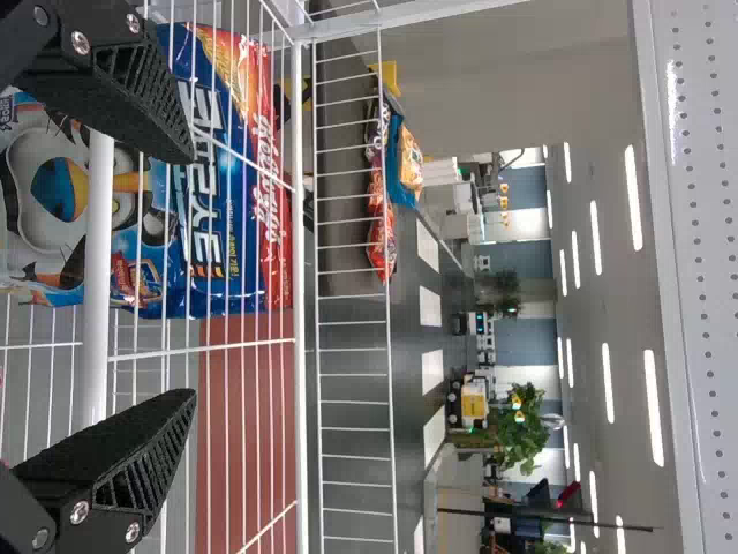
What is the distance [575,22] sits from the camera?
1454mm

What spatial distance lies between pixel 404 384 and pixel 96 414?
4845mm

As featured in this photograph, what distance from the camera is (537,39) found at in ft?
4.892

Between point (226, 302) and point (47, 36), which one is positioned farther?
point (226, 302)

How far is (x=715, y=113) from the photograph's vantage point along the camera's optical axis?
1.272 feet

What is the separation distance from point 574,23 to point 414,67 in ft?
1.751

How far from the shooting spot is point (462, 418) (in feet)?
24.188

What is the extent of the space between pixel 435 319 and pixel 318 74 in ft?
19.346

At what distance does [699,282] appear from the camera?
38.1cm

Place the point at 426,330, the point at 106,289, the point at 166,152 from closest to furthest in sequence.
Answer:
the point at 166,152 < the point at 106,289 < the point at 426,330

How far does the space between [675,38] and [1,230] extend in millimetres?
620

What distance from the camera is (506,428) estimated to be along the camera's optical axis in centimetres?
732.9

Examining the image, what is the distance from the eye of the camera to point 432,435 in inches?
239.46

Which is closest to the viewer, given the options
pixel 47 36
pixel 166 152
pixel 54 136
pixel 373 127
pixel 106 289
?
pixel 47 36

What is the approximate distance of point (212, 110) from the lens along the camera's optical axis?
1.354 feet

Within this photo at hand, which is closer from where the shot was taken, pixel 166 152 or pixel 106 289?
pixel 166 152

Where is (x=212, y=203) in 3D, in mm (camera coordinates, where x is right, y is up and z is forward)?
(-149, 65, 419)

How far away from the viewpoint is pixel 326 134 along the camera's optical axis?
1.093 meters

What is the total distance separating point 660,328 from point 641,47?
254 millimetres

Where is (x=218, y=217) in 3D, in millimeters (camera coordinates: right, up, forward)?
(-145, 53, 423)

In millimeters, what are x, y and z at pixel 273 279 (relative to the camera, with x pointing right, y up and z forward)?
(-104, -6, 471)

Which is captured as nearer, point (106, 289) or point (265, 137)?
point (106, 289)
